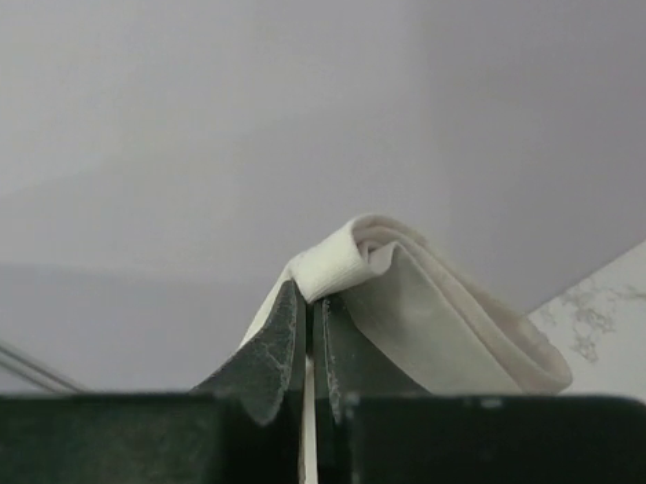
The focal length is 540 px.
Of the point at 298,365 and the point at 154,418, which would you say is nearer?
the point at 154,418

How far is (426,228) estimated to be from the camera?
75.7 centimetres

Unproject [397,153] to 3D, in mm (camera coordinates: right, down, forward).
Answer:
(96, -115, 691)

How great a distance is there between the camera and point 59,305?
90.1 centimetres

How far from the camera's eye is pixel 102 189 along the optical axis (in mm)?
754

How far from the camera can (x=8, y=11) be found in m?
0.61

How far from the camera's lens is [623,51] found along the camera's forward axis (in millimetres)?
596

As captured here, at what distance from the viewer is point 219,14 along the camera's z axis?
1.972 ft

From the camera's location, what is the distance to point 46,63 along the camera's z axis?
648mm

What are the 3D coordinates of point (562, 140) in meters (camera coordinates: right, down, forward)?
(0.299, -0.126, 0.666)

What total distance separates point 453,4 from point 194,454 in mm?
630

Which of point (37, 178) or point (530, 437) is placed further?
point (37, 178)

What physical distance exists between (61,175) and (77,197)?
0.04m

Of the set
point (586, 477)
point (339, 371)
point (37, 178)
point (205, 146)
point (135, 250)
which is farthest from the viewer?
point (135, 250)

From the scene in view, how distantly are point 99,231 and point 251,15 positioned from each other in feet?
1.32

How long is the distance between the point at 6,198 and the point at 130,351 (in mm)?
334

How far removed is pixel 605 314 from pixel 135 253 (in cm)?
67.5

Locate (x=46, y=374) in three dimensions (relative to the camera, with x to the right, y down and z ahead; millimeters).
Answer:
(-519, 249, 1009)

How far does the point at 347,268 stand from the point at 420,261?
27mm

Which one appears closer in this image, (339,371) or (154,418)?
(154,418)

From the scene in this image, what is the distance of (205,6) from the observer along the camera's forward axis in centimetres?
59.7

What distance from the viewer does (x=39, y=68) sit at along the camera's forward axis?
652 mm

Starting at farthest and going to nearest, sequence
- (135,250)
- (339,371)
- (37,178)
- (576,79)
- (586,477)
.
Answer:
(135,250)
(37,178)
(576,79)
(339,371)
(586,477)
